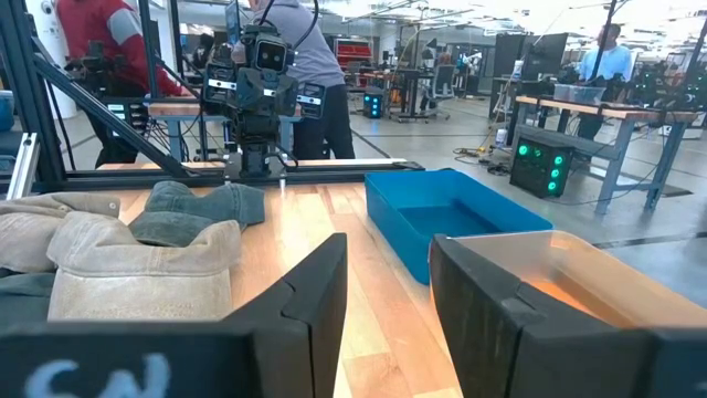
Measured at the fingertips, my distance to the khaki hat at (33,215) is 44.9 cm.
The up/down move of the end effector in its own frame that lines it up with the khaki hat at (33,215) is 9.5 cm down.
